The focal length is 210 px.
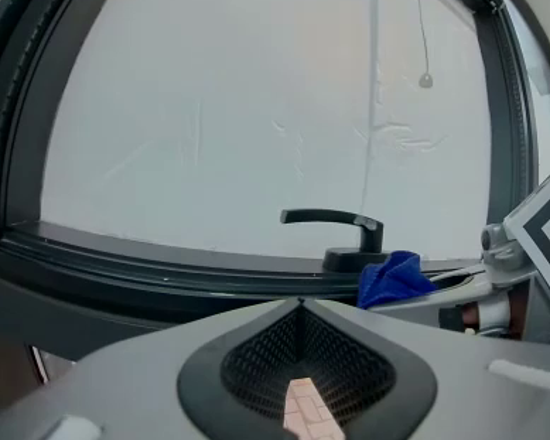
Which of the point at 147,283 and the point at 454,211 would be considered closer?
the point at 147,283

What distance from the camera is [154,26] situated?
18.7cm

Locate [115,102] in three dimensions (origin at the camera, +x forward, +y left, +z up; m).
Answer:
(0.194, 0.184, 0.127)

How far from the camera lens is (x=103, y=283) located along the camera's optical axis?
0.149 m

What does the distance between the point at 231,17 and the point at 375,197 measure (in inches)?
12.39

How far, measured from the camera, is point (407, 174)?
0.293 meters

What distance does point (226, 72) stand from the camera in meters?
0.217

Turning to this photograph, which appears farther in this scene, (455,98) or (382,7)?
(455,98)

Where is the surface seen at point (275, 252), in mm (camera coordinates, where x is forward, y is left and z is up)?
(258, 0, -39)

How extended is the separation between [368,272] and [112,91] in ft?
1.090

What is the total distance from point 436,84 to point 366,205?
29.8 centimetres

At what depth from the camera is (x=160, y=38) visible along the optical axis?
192mm

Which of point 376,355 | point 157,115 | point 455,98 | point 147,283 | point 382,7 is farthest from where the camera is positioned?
point 455,98

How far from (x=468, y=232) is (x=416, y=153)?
0.237m

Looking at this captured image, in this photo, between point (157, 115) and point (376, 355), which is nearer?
point (376, 355)

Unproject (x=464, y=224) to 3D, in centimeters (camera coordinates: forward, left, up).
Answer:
(34.6, -38.8, -1.7)

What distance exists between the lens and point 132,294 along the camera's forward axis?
15.6 centimetres

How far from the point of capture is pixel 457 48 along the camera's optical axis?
12.00 inches

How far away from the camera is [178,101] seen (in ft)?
0.691

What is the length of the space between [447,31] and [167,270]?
0.694 m

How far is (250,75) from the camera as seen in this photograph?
0.224 meters

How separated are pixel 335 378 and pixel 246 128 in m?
0.238

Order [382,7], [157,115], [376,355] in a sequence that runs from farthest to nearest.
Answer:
[382,7], [157,115], [376,355]
